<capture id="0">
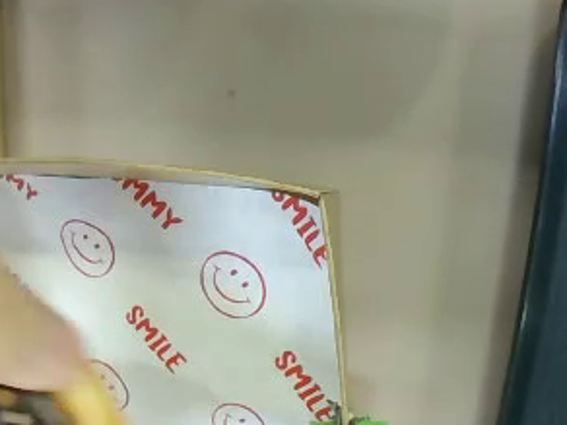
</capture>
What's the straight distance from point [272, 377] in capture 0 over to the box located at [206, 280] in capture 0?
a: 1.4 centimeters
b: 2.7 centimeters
b: 2.7 centimeters
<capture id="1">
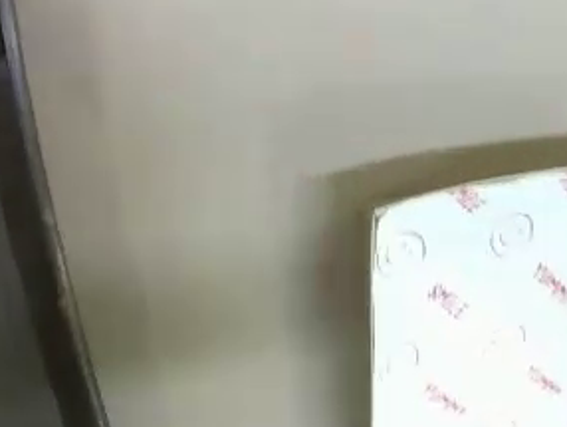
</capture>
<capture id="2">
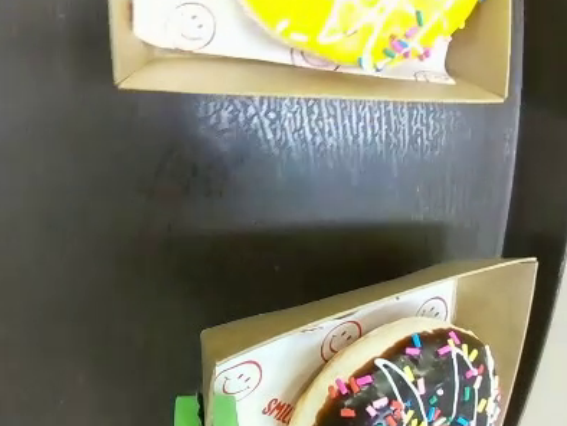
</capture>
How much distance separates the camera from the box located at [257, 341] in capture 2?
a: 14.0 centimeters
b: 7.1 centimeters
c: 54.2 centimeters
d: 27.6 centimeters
a: 14.0 centimeters
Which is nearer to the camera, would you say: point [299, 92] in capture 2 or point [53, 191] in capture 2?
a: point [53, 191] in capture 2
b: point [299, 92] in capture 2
b: point [299, 92] in capture 2
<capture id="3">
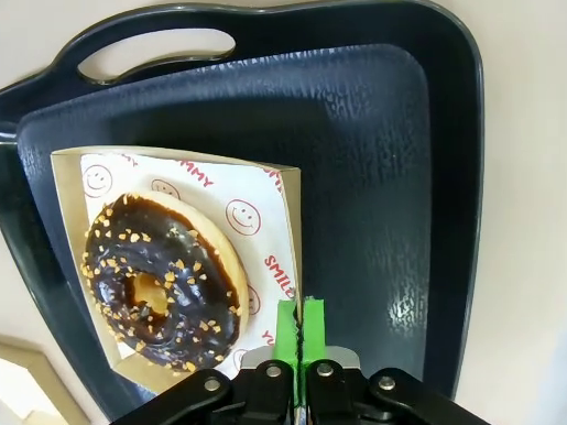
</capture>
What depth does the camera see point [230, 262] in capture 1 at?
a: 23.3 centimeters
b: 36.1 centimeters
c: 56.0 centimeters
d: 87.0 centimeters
a: 23.3 centimeters
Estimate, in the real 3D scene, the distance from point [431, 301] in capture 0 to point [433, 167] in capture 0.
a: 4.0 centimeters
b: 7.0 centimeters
b: 7.0 centimeters
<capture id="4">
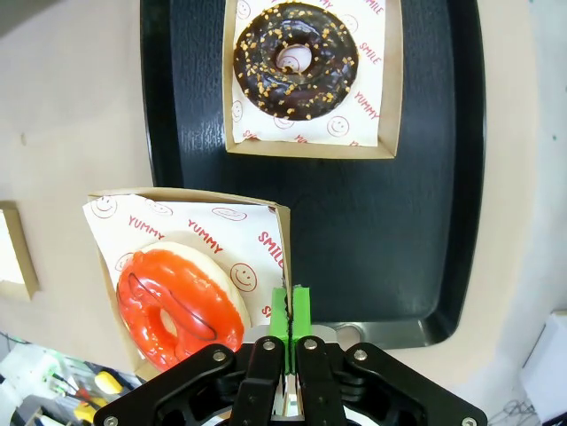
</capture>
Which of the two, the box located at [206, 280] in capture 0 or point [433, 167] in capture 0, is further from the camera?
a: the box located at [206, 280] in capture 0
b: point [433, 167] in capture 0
b: point [433, 167] in capture 0
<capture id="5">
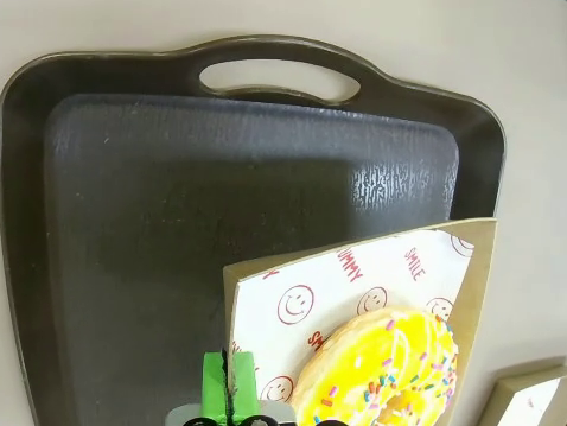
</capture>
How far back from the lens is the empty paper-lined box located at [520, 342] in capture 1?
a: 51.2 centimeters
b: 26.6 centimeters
b: 26.6 centimeters
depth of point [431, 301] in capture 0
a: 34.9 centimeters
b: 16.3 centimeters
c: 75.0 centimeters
a: 34.9 centimeters
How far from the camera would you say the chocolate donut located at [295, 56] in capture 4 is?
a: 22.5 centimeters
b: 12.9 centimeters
a: 22.5 centimeters
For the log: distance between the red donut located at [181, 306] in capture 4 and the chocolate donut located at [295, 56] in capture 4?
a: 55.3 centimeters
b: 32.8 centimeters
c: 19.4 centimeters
c: 19.4 centimeters
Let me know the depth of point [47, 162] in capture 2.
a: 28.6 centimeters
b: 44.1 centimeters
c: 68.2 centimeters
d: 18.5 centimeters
d: 18.5 centimeters
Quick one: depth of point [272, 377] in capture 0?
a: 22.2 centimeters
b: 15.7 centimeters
b: 15.7 centimeters
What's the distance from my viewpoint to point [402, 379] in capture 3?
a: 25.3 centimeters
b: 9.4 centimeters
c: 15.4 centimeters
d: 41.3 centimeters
b: 9.4 centimeters
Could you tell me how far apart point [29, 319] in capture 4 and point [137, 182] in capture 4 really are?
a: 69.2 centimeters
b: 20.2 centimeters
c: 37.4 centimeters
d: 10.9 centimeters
c: 37.4 centimeters
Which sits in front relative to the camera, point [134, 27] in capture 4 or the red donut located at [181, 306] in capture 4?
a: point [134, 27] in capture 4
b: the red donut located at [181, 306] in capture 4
b: the red donut located at [181, 306] in capture 4
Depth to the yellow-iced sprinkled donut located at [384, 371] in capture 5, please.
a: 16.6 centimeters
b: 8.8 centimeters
a: 16.6 centimeters
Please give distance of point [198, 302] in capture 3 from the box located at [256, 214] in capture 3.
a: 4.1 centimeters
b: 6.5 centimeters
a: 4.1 centimeters
